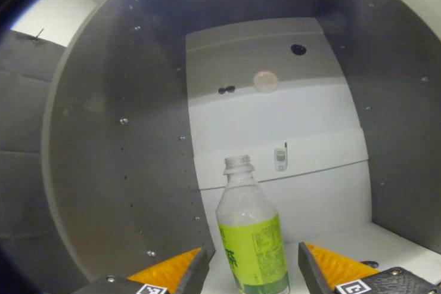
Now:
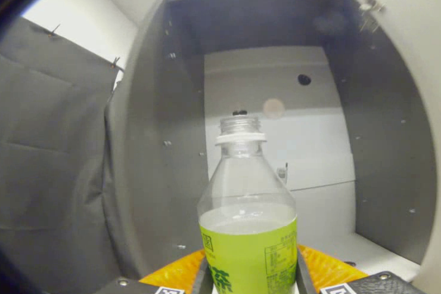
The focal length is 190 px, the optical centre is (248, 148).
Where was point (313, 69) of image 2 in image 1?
[307, 38]
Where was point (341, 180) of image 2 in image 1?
[352, 160]
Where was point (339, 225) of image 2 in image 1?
[353, 214]
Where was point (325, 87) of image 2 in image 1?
[323, 55]
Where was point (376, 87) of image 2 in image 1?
[381, 47]
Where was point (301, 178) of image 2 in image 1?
[304, 159]
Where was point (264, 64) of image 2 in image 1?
[252, 37]
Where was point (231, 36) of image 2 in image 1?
[211, 10]
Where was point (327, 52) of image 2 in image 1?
[321, 22]
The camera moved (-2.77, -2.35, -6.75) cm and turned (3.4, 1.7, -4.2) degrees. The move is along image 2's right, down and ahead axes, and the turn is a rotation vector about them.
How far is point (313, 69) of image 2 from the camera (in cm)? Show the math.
Same point in image 1: (307, 38)
Lens distortion: too large to triangulate
Estimated depth: about 49.8 cm
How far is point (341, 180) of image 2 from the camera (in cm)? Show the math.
Same point in image 1: (352, 160)
Lens distortion: too large to triangulate
Estimated depth: about 44.8 cm
